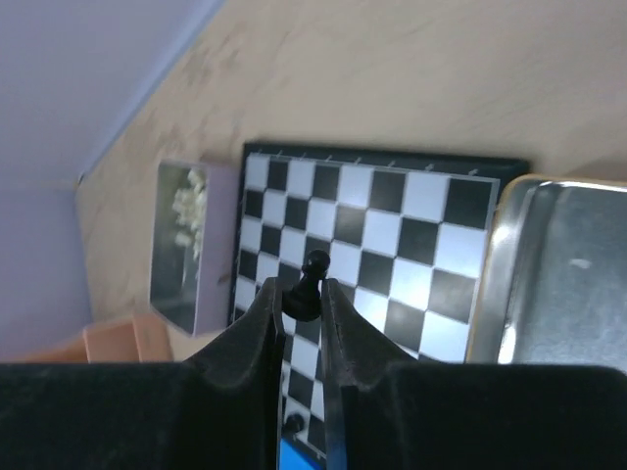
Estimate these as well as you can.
Give the pixel coordinates of a black pawn.
=> (313,264)
How far does pixel (116,241) lie from the point of view of this shot?
=> 72.4 cm
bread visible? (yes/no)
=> no
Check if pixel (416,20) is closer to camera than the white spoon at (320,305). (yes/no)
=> I can't see the white spoon here.
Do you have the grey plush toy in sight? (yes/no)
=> no
